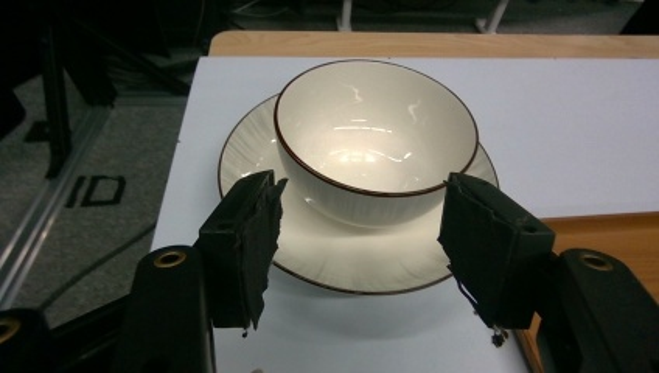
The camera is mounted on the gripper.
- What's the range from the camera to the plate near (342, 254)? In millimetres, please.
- 207 mm.
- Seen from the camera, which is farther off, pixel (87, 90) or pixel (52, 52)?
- Pixel (87, 90).
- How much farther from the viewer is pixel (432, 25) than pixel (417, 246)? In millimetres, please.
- 1582 mm.
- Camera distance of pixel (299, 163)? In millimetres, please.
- 161 mm.
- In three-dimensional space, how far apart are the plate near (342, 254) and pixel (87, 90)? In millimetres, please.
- 1339 mm.
